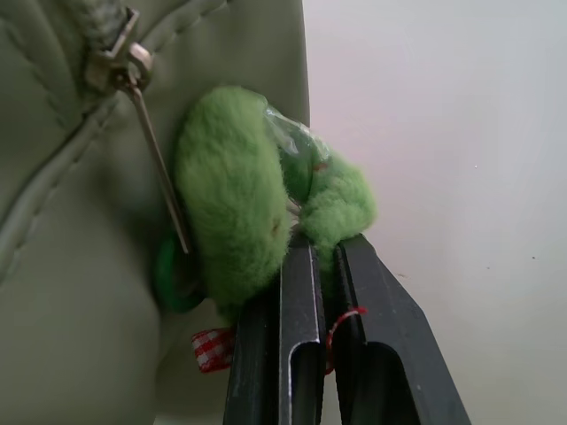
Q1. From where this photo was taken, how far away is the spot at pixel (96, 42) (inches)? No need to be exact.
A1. About 2 in.

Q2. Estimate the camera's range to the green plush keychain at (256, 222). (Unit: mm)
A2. Estimated at 65 mm.

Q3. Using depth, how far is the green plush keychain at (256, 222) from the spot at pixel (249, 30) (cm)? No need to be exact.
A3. approx 4 cm

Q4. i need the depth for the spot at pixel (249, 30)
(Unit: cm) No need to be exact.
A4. 8 cm.

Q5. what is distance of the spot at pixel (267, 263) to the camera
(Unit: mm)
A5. About 66 mm.

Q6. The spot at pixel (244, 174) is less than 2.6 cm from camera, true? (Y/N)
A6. N

